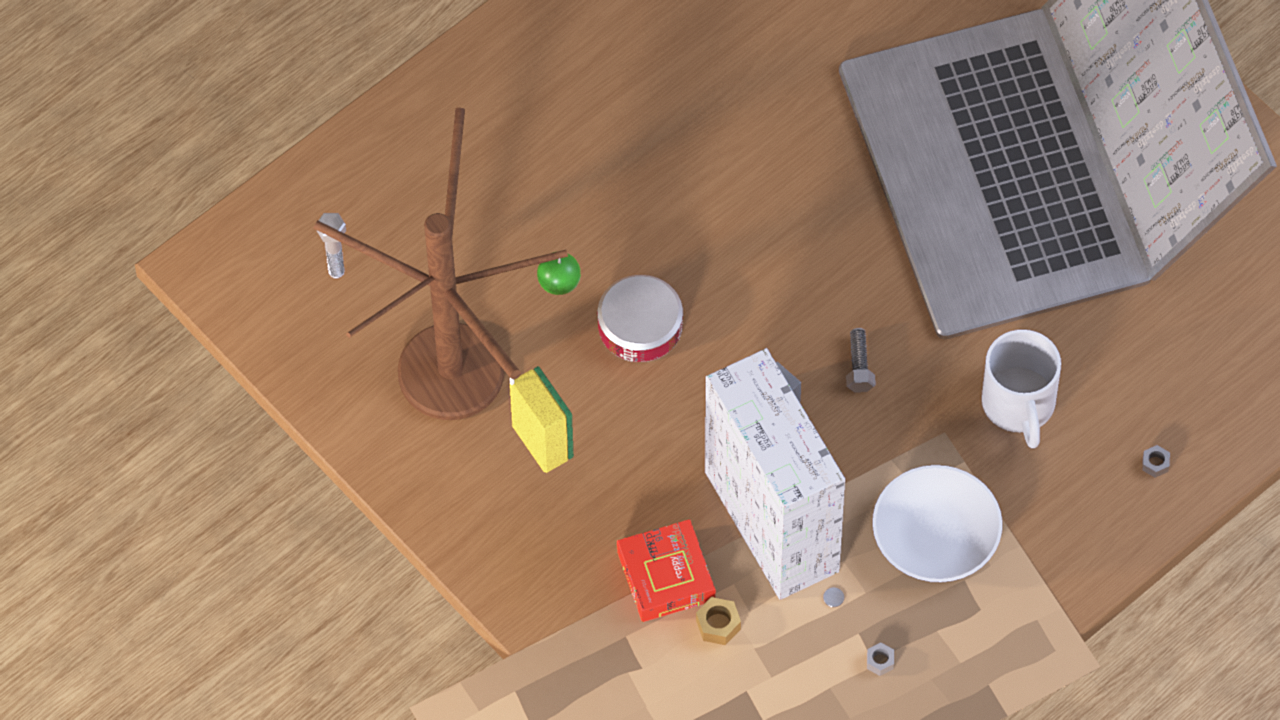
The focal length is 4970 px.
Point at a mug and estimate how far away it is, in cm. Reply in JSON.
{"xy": [1021, 382], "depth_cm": 496.3}
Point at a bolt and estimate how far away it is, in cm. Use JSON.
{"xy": [859, 363], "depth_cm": 495.7}
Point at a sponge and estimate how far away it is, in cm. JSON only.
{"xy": [542, 419], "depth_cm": 472.4}
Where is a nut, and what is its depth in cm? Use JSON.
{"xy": [882, 651], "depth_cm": 482.3}
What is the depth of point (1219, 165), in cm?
492.7
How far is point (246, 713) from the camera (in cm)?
561.4
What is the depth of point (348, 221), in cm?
506.0
